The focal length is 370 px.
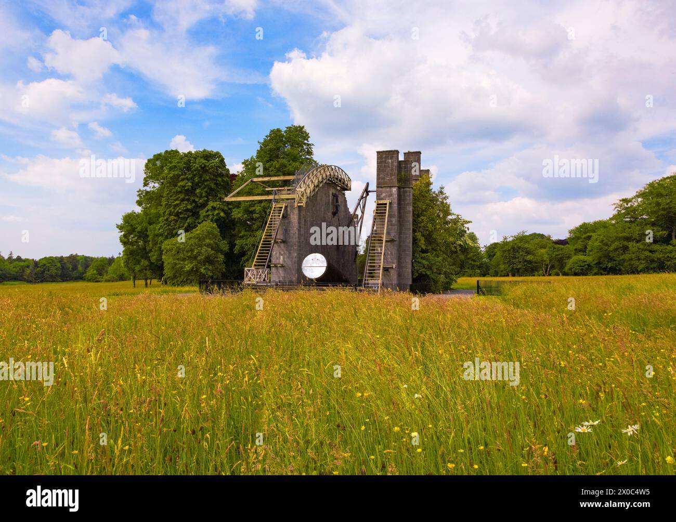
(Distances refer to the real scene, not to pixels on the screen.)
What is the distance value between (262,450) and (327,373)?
7.74 ft

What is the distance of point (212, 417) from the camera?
3.94 metres

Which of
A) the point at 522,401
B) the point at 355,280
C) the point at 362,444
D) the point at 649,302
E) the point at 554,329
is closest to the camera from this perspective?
the point at 362,444

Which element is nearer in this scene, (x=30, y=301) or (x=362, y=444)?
(x=362, y=444)

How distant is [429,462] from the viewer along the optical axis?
3082 mm

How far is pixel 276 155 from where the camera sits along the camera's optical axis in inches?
1470

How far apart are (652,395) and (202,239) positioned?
32.5 m

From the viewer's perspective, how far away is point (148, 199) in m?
44.6

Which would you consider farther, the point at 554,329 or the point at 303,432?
the point at 554,329

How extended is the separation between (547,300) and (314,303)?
9292mm

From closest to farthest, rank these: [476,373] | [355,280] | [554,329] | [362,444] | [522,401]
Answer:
[362,444], [522,401], [476,373], [554,329], [355,280]

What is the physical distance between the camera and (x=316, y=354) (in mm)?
6074

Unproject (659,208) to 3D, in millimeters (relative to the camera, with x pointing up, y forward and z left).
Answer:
(7569, 53000, -46046)

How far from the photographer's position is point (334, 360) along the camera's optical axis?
5449mm

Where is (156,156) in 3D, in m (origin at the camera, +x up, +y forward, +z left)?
(12.74, 44.94, 22.10)

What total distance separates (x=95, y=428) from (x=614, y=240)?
69894 millimetres

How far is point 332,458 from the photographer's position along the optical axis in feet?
10.3

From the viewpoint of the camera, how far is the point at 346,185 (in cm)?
3562

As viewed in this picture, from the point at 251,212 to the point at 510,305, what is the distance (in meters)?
29.2

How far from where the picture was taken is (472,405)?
3934 millimetres

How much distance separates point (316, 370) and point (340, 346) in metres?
0.57

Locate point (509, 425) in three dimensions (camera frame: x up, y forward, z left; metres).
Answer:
(-1.62, 3.63, -1.69)

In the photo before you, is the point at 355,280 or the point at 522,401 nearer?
the point at 522,401
